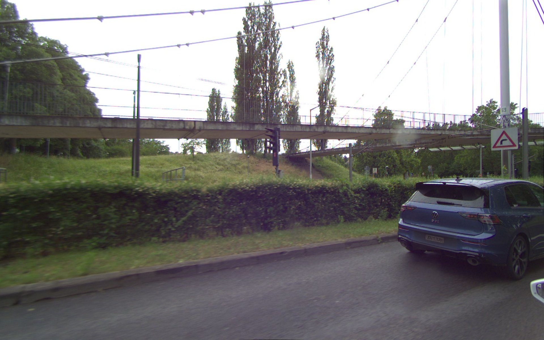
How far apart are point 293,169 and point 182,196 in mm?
42701

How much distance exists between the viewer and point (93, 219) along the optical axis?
533 cm

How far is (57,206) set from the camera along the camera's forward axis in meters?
5.01

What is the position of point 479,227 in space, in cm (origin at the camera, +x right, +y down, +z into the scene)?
(270, 70, 367)

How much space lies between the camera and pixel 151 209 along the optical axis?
20.1 feet

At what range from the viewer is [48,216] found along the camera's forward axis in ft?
16.0

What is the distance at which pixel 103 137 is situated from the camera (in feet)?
45.7

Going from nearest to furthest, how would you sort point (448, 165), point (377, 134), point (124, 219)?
point (124, 219), point (377, 134), point (448, 165)

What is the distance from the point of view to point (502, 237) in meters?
4.02

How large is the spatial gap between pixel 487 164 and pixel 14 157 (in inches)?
3123

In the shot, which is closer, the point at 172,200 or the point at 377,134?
the point at 172,200

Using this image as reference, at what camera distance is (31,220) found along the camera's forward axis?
4892mm

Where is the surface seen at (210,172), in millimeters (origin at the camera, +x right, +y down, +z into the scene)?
(-9089, 103, 39981)

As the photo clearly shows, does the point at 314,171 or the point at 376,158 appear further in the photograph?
the point at 376,158

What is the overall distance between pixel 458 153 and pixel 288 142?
40399 mm

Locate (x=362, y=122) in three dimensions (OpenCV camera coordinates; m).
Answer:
(5.77, -3.10, 18.21)

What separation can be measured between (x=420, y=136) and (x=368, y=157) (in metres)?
31.6

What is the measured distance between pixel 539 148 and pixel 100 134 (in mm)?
76317

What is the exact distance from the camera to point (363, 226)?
672 cm

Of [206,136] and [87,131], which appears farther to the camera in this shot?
[206,136]

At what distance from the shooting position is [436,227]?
12.4 ft

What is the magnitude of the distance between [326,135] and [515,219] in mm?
15406

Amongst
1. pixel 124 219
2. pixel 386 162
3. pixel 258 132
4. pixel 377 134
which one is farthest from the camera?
pixel 386 162
